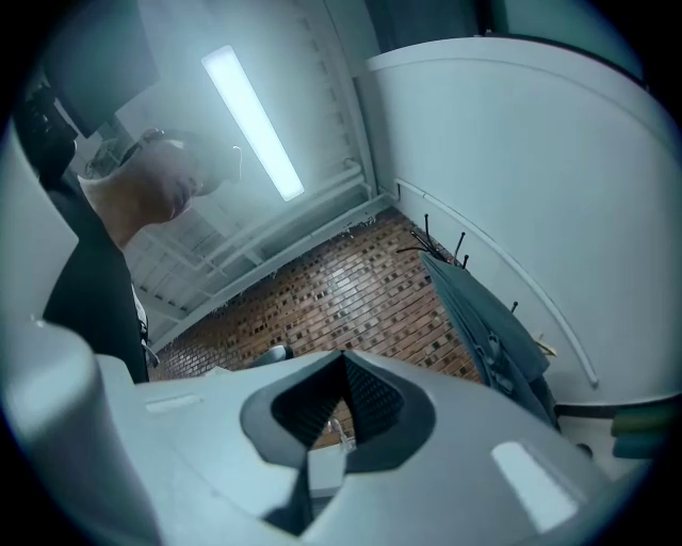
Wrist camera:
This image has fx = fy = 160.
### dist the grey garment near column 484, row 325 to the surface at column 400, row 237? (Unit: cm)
111.1 centimeters

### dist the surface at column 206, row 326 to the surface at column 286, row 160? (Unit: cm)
204.5 centimeters

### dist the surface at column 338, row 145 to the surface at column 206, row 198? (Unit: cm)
138.9 centimeters

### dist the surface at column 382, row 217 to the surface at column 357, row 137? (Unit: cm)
82.1 centimeters

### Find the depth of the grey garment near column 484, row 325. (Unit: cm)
44.8 centimeters

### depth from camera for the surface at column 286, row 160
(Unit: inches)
38.2 inches

